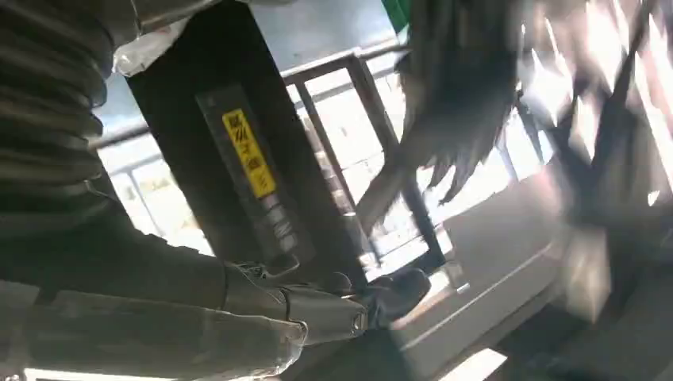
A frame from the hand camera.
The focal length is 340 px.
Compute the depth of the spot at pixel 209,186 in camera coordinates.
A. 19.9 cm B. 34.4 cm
B. 34.4 cm

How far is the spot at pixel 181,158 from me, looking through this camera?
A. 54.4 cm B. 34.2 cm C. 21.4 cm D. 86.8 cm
B. 34.2 cm

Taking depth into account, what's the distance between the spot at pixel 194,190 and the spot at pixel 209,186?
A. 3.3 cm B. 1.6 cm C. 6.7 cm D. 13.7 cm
B. 1.6 cm

